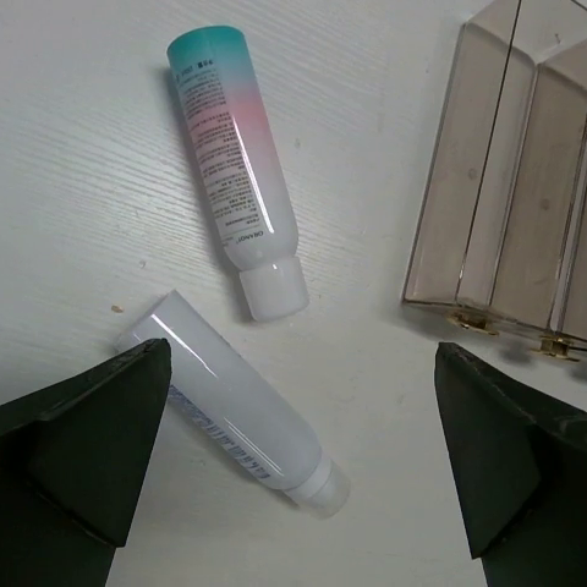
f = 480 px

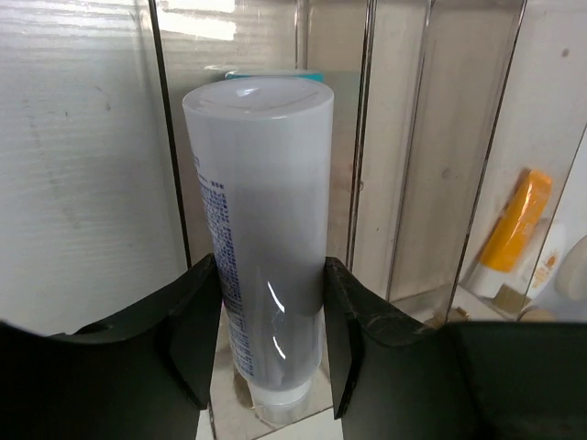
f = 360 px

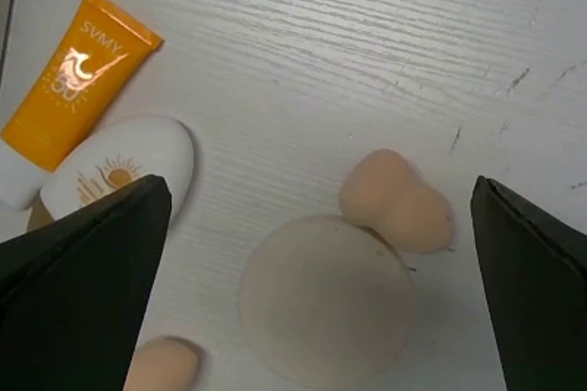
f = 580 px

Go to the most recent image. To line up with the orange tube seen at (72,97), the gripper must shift left.
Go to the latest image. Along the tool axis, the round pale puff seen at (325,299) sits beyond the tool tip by thirty-seven millimetres.
